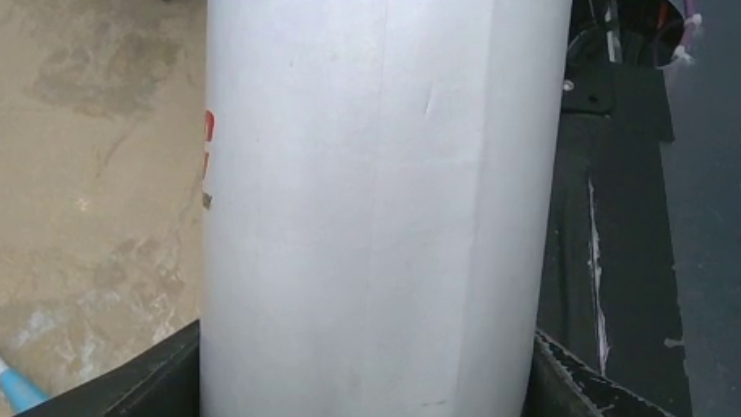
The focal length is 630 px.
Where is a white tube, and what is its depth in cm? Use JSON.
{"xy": [388, 23], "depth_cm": 8.3}
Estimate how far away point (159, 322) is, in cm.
34.1
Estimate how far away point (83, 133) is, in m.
0.39
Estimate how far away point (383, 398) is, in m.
0.09
